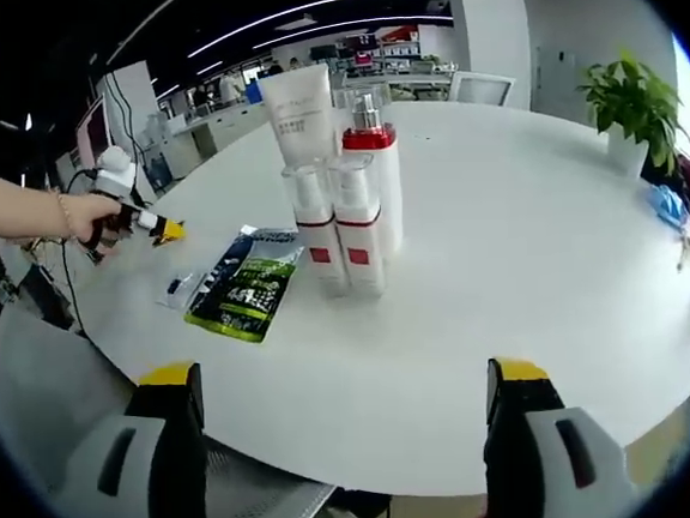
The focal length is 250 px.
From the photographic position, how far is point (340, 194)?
15.9cm

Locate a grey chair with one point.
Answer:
[35,361]

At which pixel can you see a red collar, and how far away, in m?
(368,140), 0.167 m

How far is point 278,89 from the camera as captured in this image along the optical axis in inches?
6.32

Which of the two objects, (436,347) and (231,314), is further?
(231,314)

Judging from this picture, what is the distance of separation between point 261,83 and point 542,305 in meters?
0.306

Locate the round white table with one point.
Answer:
[538, 266]

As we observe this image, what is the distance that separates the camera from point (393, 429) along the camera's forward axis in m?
0.136

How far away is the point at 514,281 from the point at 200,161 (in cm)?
401.6

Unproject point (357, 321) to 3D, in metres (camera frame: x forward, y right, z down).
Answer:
(0.205, 0.010, 0.052)

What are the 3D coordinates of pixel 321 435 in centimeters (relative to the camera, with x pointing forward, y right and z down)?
(14.0, -1.6, 12.0)

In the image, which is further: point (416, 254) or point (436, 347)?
point (416, 254)

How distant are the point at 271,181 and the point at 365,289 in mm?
333

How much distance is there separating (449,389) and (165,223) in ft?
1.387

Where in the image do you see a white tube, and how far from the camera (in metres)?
(302, 109), 0.169 metres

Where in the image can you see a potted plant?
(634,100)

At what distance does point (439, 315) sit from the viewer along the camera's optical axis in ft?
0.636

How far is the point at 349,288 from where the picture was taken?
0.220 meters

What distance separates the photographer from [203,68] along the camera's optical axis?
3.615 meters

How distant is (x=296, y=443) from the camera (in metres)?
0.137

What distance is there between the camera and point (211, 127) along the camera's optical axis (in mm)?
2487

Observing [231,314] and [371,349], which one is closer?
[371,349]
